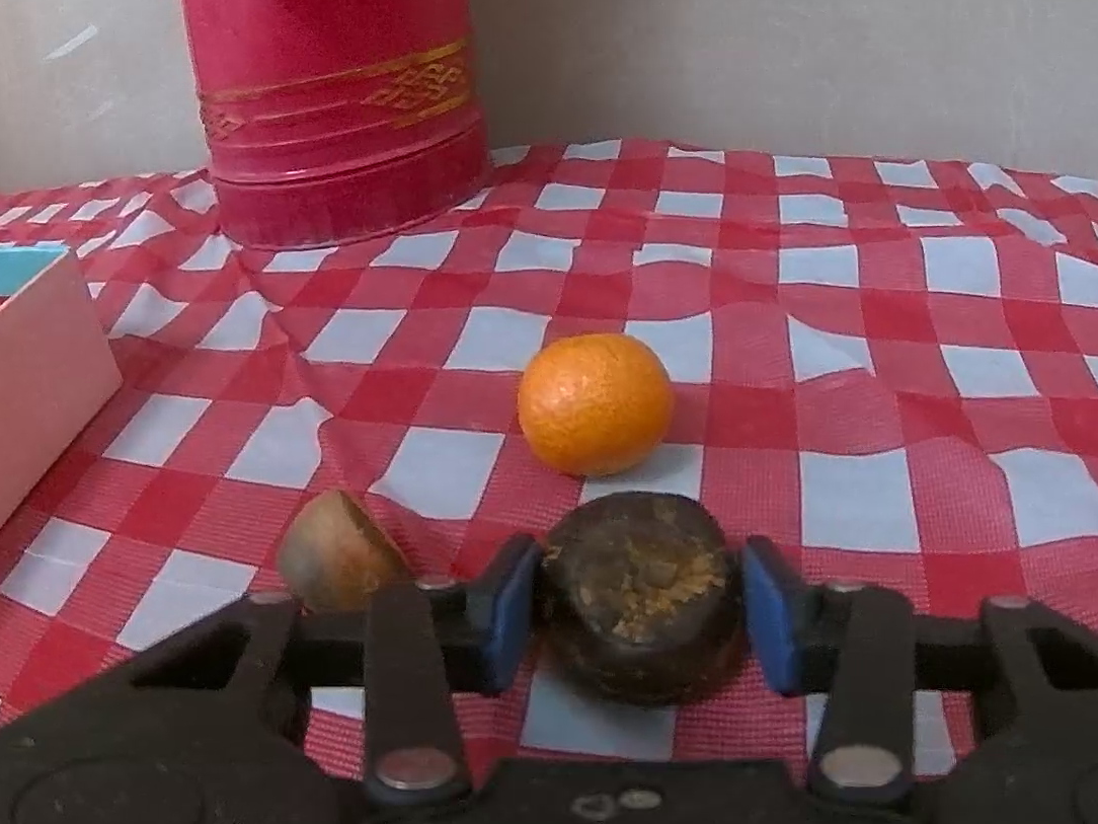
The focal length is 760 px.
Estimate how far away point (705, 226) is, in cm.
31.6
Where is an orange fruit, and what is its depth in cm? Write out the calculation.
Pixel: (596, 396)
Edge pixels: (518, 404), (673, 404)
Apparent size = 673 - 518 = 155 px
Real size ≈ 3.8 cm
Distance from the camera = focal length × real size / apparent size = 760 × 3.8 / 155 = 18.6 cm
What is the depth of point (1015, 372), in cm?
22.7
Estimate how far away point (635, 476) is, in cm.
19.6
